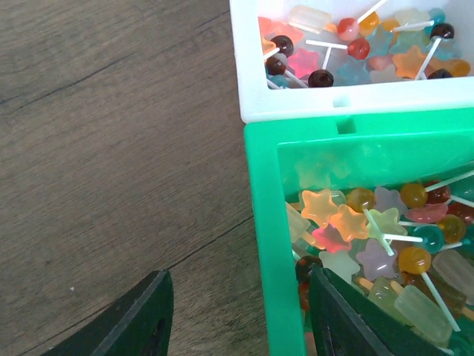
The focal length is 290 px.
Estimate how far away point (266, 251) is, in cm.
9.0
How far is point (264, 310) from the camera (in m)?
0.156
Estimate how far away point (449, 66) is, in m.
0.182
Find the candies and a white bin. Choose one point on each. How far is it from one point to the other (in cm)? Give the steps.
Candies: at (348, 223), depth: about 15.4 cm
White bin: at (332, 103), depth: about 10.1 cm
Gap in the image plane: about 5.6 cm
Depth gap = 15.4 - 10.1 = 5.3 cm
Straight-line distance = sqrt(gap in the image plane^2 + depth gap^2) = sqrt(5.6^2 + 5.3^2) = 7.7 cm
